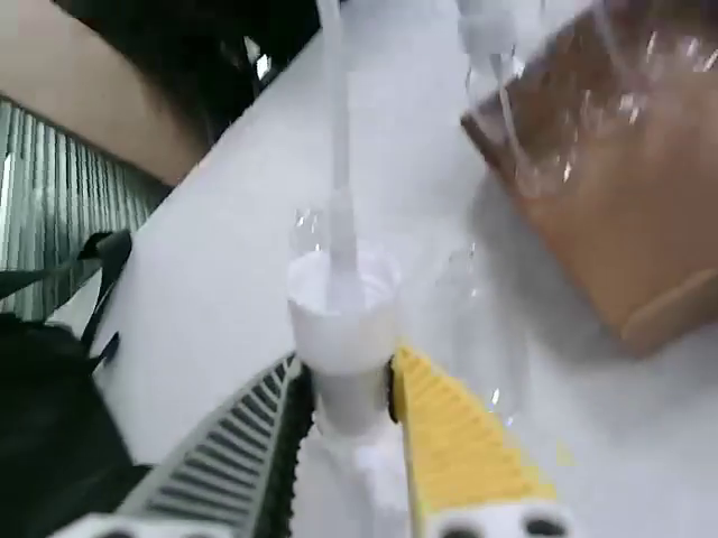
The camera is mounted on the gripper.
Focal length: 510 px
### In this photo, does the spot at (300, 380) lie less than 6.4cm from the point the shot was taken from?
no

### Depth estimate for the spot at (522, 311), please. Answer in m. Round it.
about 0.29m

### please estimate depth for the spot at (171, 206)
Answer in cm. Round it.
about 54cm

